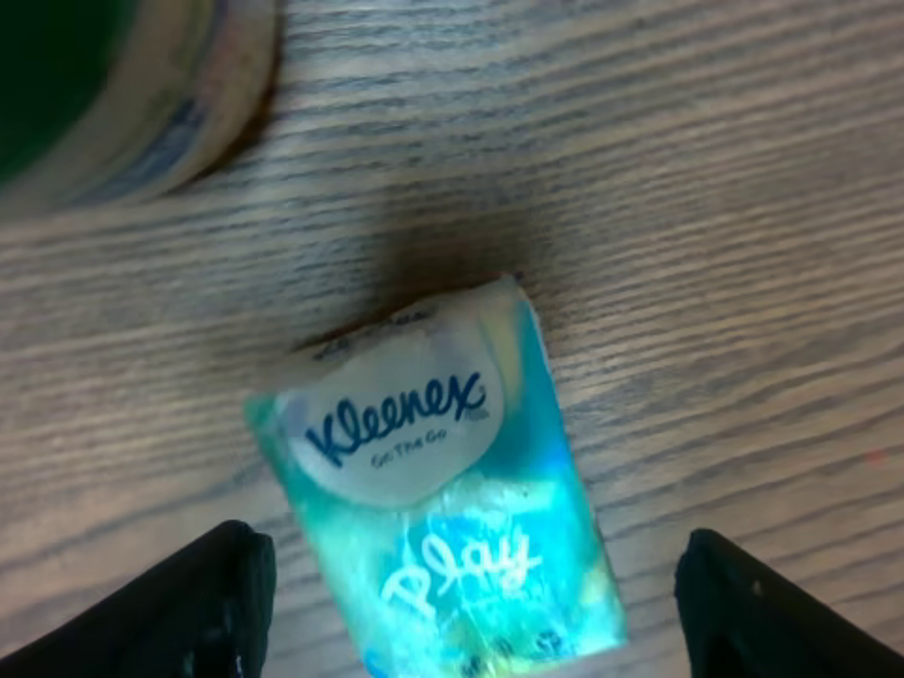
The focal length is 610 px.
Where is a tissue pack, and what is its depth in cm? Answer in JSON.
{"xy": [403, 420], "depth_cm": 10.0}
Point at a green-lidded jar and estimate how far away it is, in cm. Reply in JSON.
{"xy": [51, 104], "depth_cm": 5.1}
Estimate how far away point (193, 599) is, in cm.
7.5
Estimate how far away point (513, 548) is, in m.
0.109
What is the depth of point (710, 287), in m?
0.131
